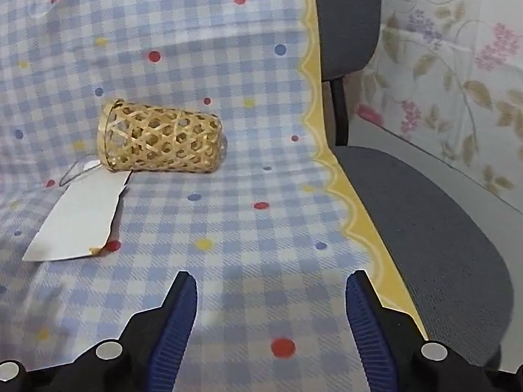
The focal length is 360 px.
How wide must the gripper open to fit around the woven basket at (136, 137)?
approximately 0.072 meters

How far off is the woven basket at (136, 137) from whoever took this picture?
approximately 0.379 meters

